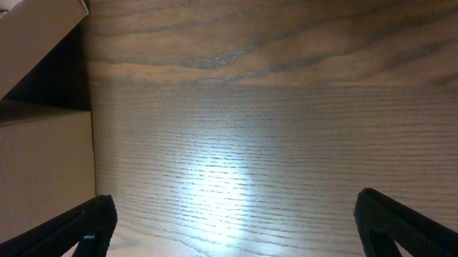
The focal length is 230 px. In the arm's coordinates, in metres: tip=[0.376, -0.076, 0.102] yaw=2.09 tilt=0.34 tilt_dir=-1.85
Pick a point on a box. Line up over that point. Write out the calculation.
Box: pixel (46, 152)
Going straight down, the gripper lands at: (259, 144)
Gap right in the picture ≈ -0.181 m
Gap up in the picture ≈ -0.008 m
Picture right, in the arm's axes = (cos(yaw), sin(yaw)) = (cos(2.09), sin(2.09)) = (-0.496, 0.868)
Picture up, in the arm's axes = (-sin(yaw), cos(yaw)) = (-0.868, -0.496)
Move = gap right × picture right + gap up × picture up = -0.181 × (-0.496, 0.868) + (-0.008) × (-0.868, -0.496) = (0.097, -0.153) m
Target = tip + move = (0.376, -0.076) + (0.097, -0.153) = (0.473, -0.229) m
Length of the move = √(0.097² + (-0.153)²) = 0.181 m
Lined up to begin with (within 0.02 m)? 0.181 ≥ 0.02, so no
